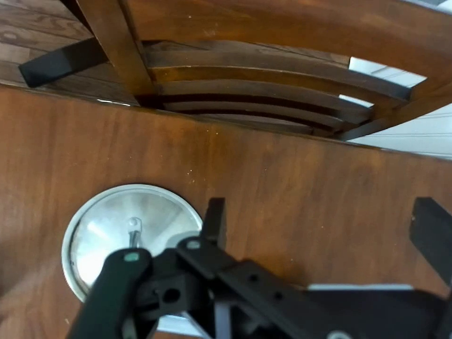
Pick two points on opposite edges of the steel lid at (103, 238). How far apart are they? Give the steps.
Physical size ≈ 17.7 cm
Opposite edges: (62, 263), (179, 196)
Size in the image = √((179 − 62)² + (263 − 196)²) = 135 px
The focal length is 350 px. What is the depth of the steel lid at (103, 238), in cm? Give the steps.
Distance = focal length × physical size / size in the image = 350 × 17.7 / 135 = 45.9 cm
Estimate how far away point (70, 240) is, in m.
0.460
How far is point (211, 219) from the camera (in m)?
0.135
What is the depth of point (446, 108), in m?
0.758
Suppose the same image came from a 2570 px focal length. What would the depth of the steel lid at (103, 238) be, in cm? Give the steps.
Distance = focal length × physical size / size in the image = 2570 × 17.7 / 135 = 337.0 cm
